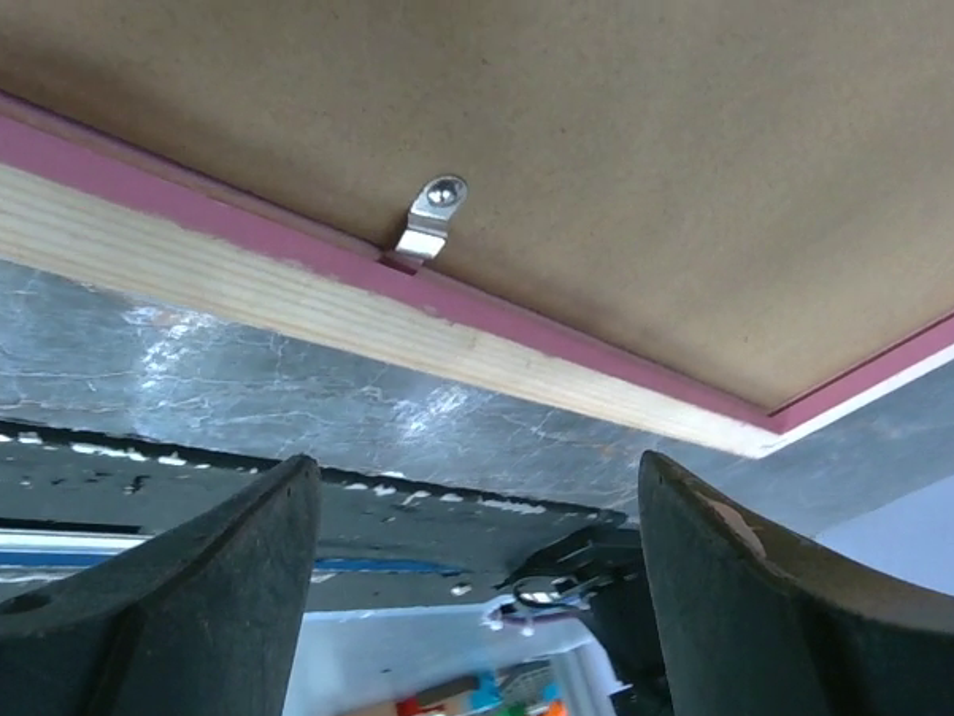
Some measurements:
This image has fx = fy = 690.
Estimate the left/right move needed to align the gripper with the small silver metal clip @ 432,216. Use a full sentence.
Seen from the wrist camera, the small silver metal clip @ 432,216 is offset from the fingertips by 0.7 centimeters to the left.

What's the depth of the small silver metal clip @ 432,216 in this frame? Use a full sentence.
Relative to the camera, the small silver metal clip @ 432,216 sits at a depth of 12.8 centimeters.

